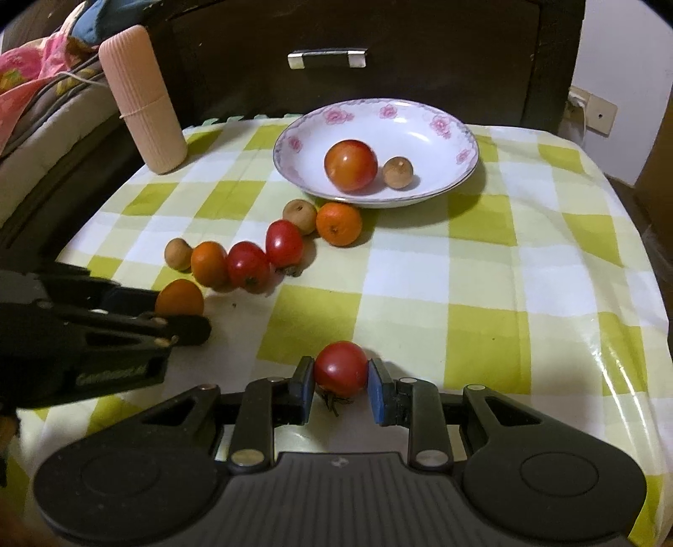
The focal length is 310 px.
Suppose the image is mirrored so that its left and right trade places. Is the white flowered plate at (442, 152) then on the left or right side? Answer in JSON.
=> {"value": "left"}
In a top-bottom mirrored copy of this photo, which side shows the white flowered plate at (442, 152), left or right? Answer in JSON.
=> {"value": "right"}
